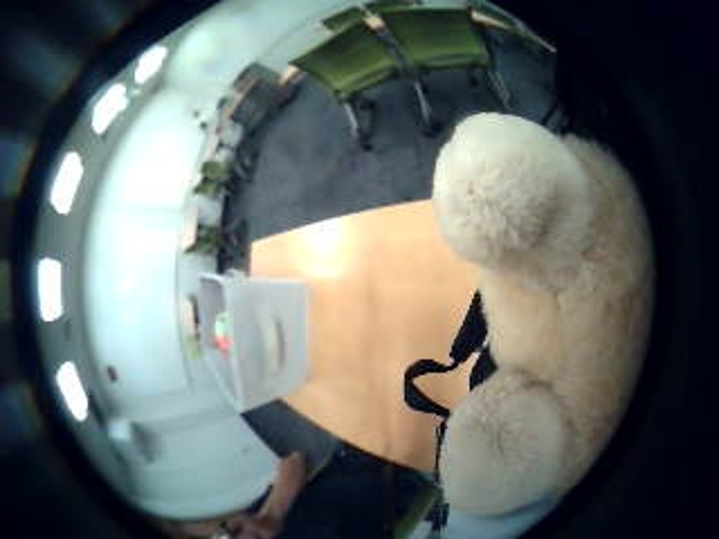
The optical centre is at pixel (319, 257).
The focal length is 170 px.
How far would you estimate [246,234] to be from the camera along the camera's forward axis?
2292 millimetres

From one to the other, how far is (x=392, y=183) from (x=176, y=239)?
125.65 inches

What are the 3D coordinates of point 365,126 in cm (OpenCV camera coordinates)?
(37.7, -109.3, 120.0)

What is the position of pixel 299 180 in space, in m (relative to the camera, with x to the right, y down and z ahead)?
(-0.196, -0.776, 1.648)

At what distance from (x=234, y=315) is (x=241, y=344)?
0.047 meters

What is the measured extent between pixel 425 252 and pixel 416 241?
0.81 inches

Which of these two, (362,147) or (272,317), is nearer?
(272,317)

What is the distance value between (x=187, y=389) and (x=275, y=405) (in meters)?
1.908

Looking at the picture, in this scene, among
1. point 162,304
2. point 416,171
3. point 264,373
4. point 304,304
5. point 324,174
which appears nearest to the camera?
point 264,373

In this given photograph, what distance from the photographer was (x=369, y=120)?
117.3 cm

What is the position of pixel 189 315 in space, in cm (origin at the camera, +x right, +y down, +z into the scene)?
(-163.0, 72.6, 179.8)

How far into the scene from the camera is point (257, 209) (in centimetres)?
215.6

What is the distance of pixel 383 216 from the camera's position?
0.864ft

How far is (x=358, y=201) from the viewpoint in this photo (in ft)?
3.866

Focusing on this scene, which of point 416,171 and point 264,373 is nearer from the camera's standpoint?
point 264,373

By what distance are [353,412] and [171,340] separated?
10.715 feet

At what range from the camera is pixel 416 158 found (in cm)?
91.0

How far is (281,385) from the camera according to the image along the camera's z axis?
278mm

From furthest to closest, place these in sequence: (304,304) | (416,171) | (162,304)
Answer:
(162,304)
(416,171)
(304,304)

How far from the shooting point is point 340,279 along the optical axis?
0.304 m

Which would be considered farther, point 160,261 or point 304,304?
point 160,261

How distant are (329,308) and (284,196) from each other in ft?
5.597

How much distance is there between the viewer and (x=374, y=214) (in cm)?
27.4
